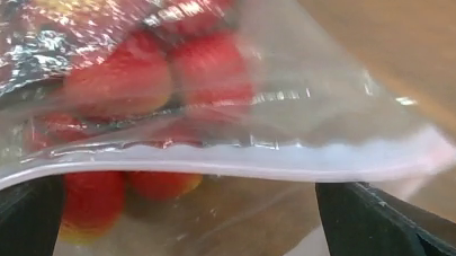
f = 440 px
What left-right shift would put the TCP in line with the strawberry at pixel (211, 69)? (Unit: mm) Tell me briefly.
Should be 8 millimeters to the right.

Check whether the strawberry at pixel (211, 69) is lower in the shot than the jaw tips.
No.

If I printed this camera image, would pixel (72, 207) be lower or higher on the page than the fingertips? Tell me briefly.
Pixel (72, 207) is lower in the camera image.

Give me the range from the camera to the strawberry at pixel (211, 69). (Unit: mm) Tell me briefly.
It's roughly 163 millimeters from the lens.

